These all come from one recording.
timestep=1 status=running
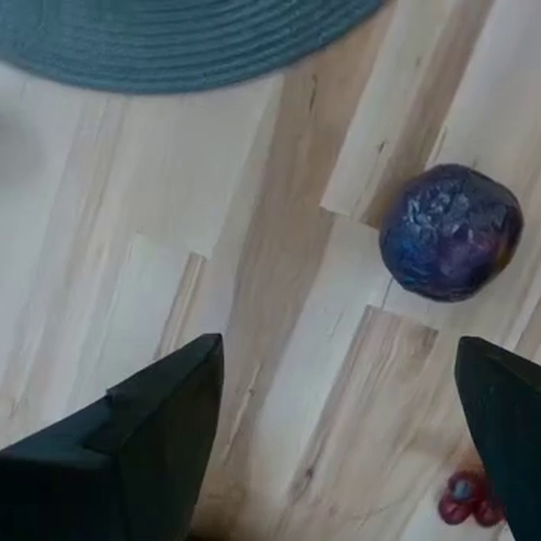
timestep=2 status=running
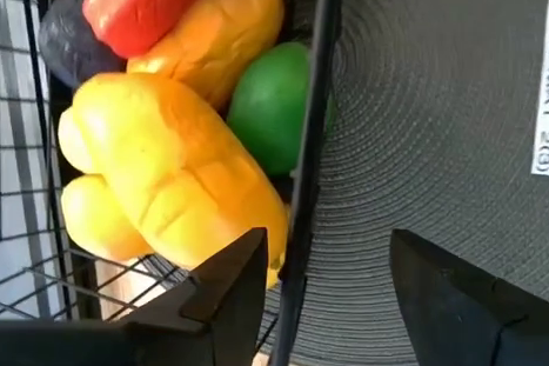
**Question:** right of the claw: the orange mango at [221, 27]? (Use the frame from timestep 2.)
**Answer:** No.

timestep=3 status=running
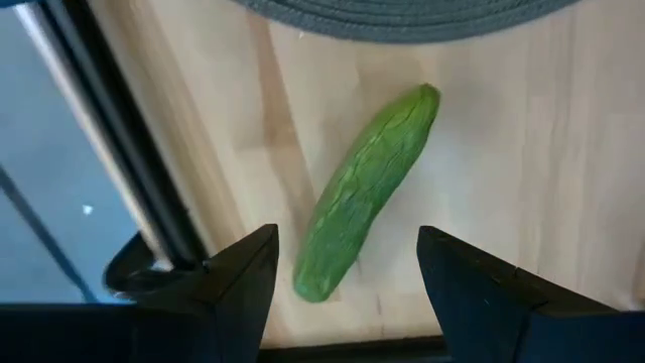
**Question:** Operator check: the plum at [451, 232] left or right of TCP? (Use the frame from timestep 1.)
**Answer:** right

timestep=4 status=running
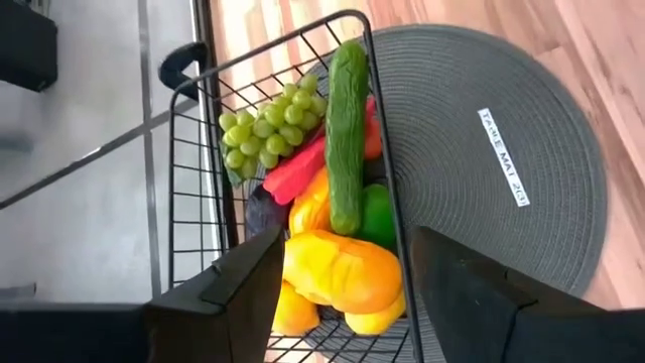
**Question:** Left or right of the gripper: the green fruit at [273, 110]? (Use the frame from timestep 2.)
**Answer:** left

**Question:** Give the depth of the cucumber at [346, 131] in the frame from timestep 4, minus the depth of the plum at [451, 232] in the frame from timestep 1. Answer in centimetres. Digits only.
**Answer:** 6.4

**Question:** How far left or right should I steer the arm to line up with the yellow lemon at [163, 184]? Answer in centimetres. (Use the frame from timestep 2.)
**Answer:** 6.5 to the left

